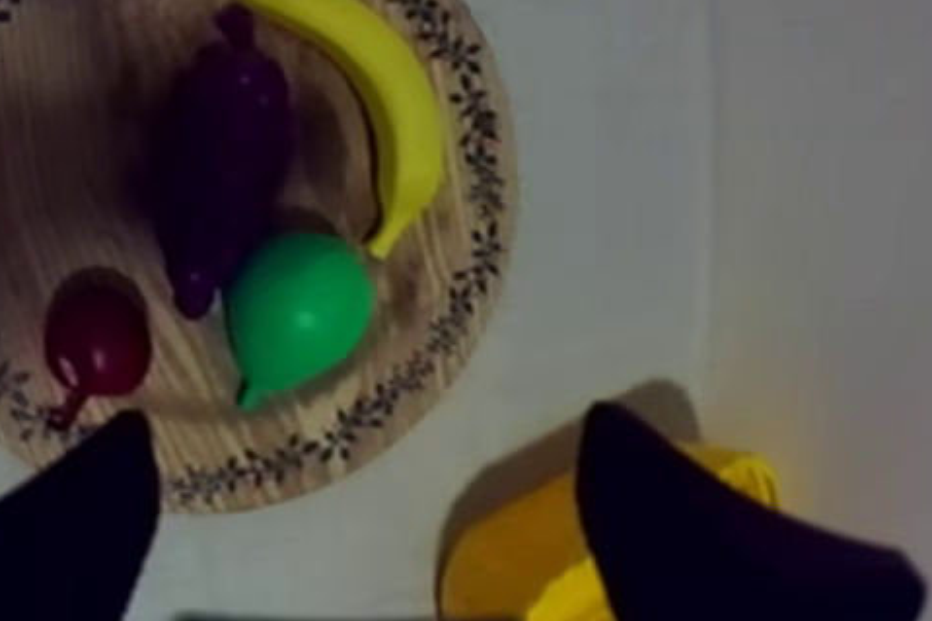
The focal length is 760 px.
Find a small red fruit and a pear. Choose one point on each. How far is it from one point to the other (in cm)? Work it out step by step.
Small red fruit: at (100, 335), depth ≈ 27.9 cm
Pear: at (294, 310), depth ≈ 30.1 cm
Difference in the image plane ≈ 7.6 cm
Depth difference = 30.1 − 27.9 = 2.2 cm
Distance = √(difference in the image plane² + depth difference²) = √(7.6² + 2.2²) = 7.9 cm
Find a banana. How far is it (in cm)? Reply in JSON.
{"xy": [357, 76], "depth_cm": 33.7}
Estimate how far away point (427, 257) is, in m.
0.385
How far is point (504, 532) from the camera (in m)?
0.407
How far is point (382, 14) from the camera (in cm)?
35.4
